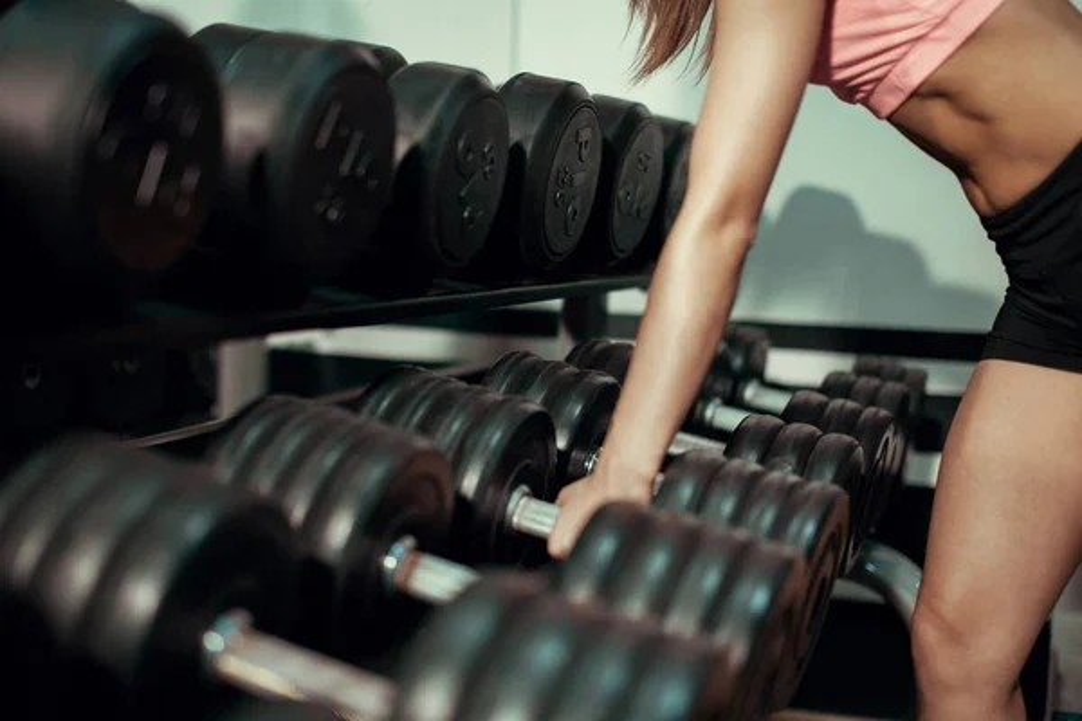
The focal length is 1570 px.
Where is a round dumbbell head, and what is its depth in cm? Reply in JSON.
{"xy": [341, 511], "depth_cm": 102.5}
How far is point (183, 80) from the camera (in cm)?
96.0
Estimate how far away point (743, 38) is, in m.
1.023
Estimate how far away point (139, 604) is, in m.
0.875
